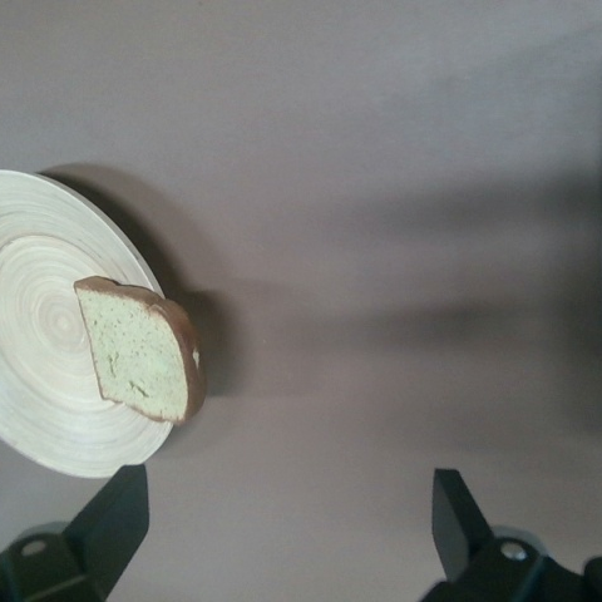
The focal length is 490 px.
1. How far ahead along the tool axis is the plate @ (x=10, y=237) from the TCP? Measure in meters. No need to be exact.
0.29 m
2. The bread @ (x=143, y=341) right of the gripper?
no
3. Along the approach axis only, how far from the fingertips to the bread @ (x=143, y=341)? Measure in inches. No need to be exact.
9 in
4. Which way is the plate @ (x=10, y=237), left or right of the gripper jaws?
left
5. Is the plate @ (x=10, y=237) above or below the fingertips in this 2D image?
above
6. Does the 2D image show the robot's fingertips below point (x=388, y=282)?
yes
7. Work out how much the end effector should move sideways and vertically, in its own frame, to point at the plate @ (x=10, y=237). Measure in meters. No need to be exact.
left: 0.27 m and up: 0.09 m
